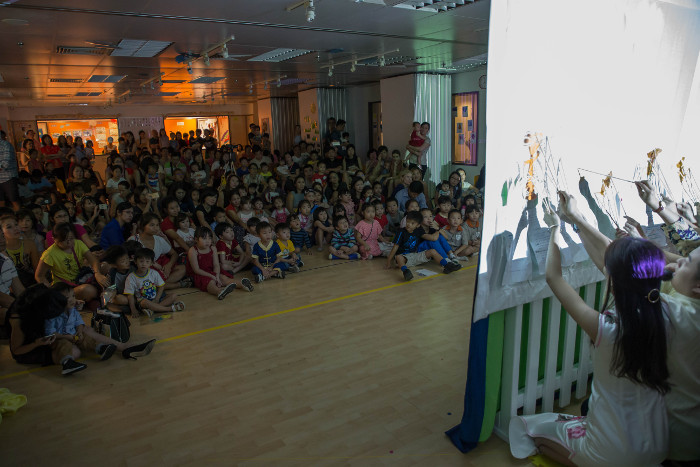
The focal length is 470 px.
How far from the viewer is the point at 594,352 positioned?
201cm

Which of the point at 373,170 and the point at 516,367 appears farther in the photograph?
the point at 373,170

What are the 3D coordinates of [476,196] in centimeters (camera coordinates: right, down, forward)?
(212, -62, 784)

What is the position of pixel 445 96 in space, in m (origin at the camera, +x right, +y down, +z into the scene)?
(2.02, -2.90, 9.89)

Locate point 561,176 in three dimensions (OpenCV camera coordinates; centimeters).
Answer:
(115, -31, 255)

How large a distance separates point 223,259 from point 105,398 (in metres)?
2.61

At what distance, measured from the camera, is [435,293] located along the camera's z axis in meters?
4.93

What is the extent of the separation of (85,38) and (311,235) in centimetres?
380

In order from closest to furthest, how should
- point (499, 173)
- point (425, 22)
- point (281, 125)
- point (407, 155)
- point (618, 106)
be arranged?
point (499, 173) → point (618, 106) → point (425, 22) → point (407, 155) → point (281, 125)

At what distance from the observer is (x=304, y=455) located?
2500 mm

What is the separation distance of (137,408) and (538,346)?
2523mm

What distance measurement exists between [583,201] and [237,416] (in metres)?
2.43

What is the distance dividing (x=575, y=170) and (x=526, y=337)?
38.9 inches

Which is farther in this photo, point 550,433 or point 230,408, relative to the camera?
point 230,408

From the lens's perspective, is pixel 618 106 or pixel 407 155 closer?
pixel 618 106

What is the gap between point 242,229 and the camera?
21.7 ft

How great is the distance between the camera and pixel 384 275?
18.5ft

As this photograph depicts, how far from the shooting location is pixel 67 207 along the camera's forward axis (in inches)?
262

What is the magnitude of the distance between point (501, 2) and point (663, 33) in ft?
4.72

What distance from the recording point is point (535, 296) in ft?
8.34

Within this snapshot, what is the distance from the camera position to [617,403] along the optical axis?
1973 mm

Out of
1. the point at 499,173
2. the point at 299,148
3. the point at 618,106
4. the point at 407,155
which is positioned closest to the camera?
the point at 499,173

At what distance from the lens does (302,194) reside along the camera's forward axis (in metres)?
8.12
